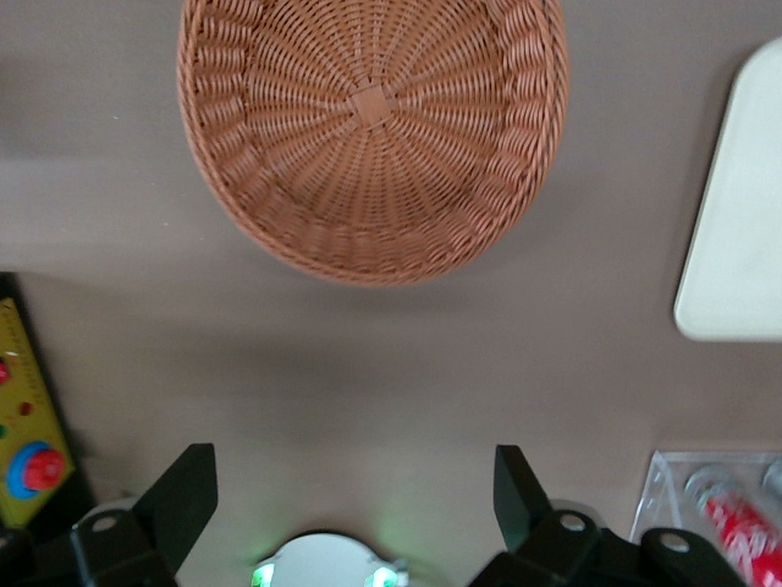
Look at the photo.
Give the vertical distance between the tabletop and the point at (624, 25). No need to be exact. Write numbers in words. Zero centimetres.
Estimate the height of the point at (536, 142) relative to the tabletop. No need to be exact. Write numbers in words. Five centimetres.
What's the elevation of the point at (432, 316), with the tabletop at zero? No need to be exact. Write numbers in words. Zero centimetres.
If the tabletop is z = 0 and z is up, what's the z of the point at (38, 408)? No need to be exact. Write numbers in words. Three centimetres.
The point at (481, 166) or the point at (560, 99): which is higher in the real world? The point at (560, 99).
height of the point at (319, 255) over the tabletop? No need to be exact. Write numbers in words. Four centimetres.
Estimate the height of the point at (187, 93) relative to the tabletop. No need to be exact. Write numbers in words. Six centimetres.
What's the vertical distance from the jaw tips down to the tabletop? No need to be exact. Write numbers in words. Thirty-one centimetres.
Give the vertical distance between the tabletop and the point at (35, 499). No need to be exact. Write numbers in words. Eight centimetres.
